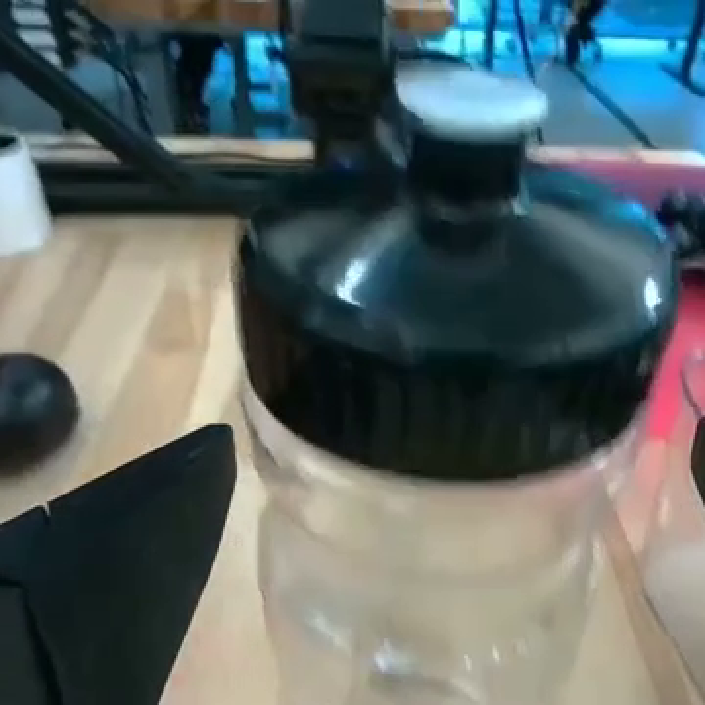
side-to-side offset of the dark round fruit seen at column 12, row 420 from fingertips
Round it. Answer: 0.20 meters to the left
Tell me how far the end effector's fingertips are from the black screw lid. Round it. Answer: 0.04 meters
How much does the wrist need to advance for the fingertips to be even with the dark round fruit seen at column 12, row 420? Round it. Answer: 0.17 meters
